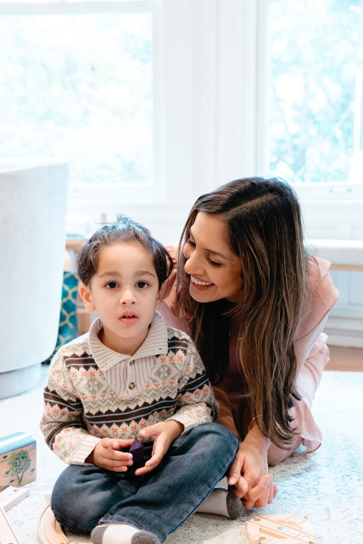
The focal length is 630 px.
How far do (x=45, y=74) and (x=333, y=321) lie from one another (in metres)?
2.05

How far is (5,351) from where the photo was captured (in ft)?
6.28

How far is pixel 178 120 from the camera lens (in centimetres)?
325

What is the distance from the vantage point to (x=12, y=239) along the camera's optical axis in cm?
187

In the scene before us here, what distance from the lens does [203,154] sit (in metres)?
3.25

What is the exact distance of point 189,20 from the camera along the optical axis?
3.16m

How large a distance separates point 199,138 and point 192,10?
2.08 ft

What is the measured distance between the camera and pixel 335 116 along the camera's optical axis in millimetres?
3118

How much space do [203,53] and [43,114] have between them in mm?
972

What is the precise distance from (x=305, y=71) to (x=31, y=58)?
1503mm

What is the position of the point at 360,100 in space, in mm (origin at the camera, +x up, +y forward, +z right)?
(834, 3047, 871)

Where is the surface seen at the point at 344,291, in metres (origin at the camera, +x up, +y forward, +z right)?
(-0.09, 2.96, 0.77)

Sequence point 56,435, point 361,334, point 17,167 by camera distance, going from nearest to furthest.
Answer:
point 56,435
point 17,167
point 361,334

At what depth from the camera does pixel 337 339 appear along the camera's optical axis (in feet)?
9.86

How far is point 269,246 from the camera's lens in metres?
1.28

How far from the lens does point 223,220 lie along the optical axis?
127 cm

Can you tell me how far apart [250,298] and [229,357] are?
0.90 ft

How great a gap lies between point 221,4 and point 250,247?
2243 millimetres

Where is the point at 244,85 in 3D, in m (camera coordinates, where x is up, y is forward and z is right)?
(0.94, 3.15, 0.32)

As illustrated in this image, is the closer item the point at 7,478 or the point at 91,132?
the point at 7,478

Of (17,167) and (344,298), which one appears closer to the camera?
(17,167)

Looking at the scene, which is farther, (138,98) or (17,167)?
(138,98)

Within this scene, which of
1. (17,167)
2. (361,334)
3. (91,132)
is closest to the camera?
(17,167)
